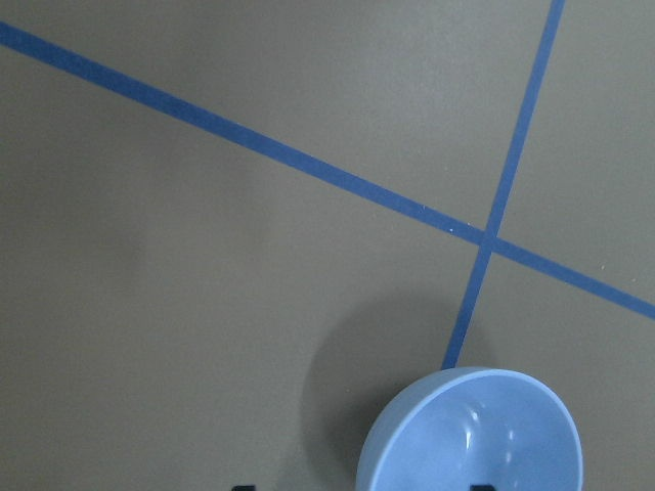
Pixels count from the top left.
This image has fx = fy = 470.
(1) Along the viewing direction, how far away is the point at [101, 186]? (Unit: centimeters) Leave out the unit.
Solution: 24.0
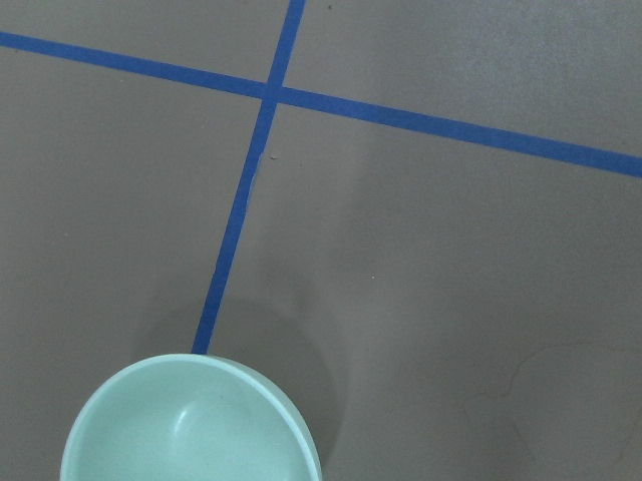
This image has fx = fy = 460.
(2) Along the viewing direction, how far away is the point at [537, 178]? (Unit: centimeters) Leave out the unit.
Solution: 24.6
